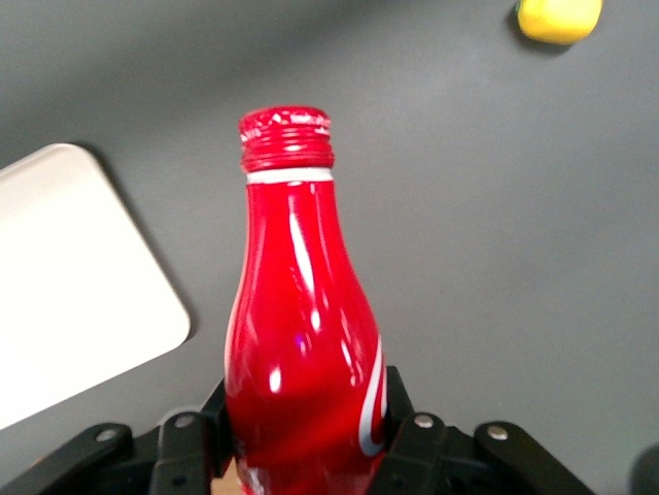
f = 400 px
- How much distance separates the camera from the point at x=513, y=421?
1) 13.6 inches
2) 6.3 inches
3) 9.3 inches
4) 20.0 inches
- 4
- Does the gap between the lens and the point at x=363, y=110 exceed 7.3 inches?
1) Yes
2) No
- 1
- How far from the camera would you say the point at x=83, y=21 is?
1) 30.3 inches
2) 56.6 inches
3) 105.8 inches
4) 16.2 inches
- 4
